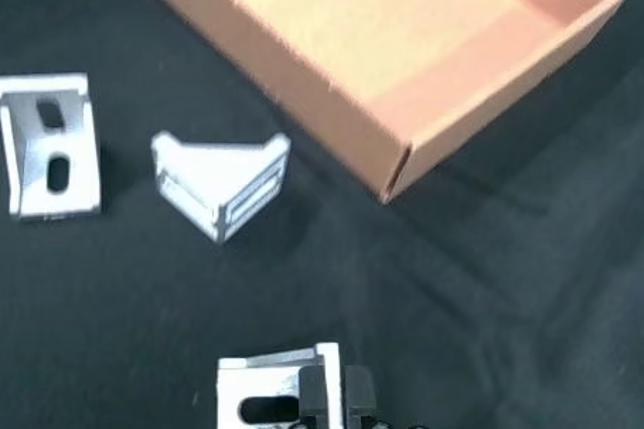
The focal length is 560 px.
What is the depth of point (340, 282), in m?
0.235
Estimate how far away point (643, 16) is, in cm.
37.9
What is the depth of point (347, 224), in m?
0.251
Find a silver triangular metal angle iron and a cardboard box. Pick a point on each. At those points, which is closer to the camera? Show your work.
Silver triangular metal angle iron: pixel (218, 184), depth ≈ 21.2 cm
Cardboard box: pixel (388, 3), depth ≈ 34.3 cm
Compare the depths: 21.2 < 34.3
Answer: silver triangular metal angle iron
